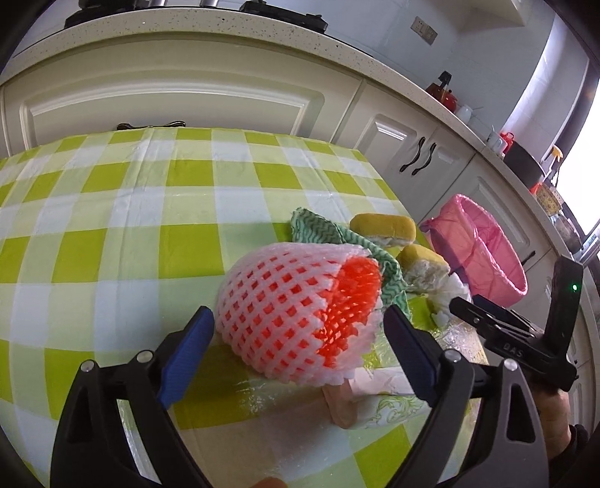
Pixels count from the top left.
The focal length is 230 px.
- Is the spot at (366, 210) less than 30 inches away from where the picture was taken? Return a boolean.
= true
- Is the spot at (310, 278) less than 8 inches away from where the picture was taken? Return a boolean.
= true
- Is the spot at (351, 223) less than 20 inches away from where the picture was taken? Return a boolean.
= true
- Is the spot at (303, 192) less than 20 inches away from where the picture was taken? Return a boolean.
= true
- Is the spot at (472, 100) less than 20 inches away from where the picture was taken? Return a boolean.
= false
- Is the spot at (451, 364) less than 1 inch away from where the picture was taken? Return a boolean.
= false
